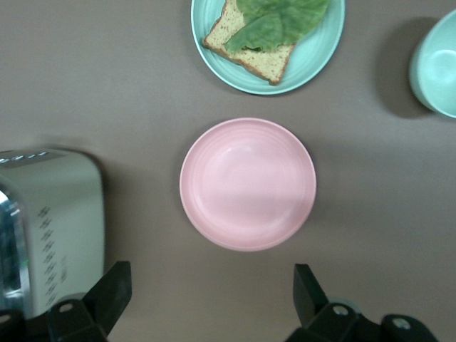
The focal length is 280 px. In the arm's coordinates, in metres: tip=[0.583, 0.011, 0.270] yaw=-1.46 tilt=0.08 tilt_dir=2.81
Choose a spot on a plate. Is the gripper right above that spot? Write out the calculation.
Plate: at (247, 184)
Going straight down, the gripper lands at: (229, 186)
Offset right in the image ≈ 0.027 m
Offset up in the image ≈ 0.002 m
Image right, in the arm's axes = (cos(yaw), sin(yaw)) = (cos(-1.46), sin(-1.46)) = (0.111, -0.994)
Image up, in the arm's axes = (-sin(yaw), cos(yaw)) = (0.994, 0.111)
Move = offset right × image right + offset up × image up = 0.027 × (0.111, -0.994) + 0.002 × (0.994, 0.111) = (0.005, -0.027) m
New position = tip + move = (0.583, 0.011) + (0.005, -0.027) = (0.588, -0.016) m
Length of the move = √(0.005² + (-0.027)²) = 0.027 m
Lined up (within 0.02 m)? 0.027 ≥ 0.02, so no
